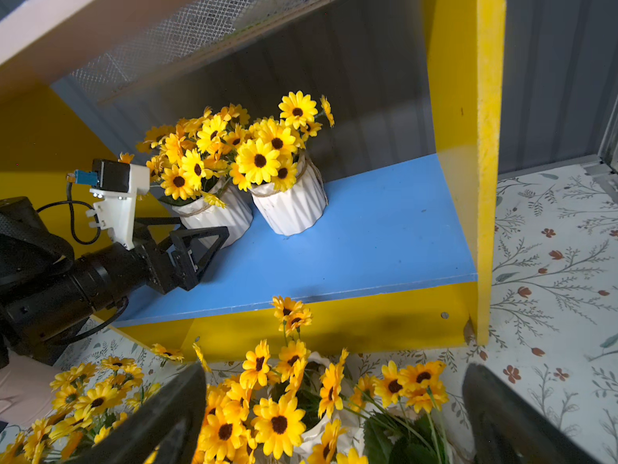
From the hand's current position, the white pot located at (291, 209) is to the left.
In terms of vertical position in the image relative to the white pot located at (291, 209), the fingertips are further down.
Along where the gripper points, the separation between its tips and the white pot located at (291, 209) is 0.253m.
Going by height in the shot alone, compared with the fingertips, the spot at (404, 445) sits lower.
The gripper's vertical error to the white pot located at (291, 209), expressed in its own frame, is 0.044m down.
